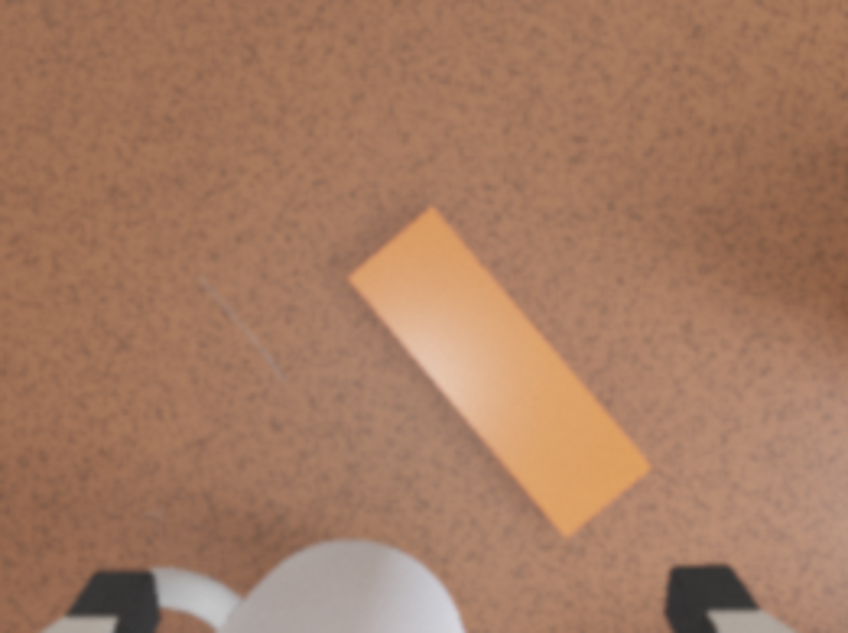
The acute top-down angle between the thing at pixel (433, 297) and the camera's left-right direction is 50 degrees.
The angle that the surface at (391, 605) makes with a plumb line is 1 degree.
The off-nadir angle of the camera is 2 degrees.
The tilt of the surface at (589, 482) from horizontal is 0 degrees.
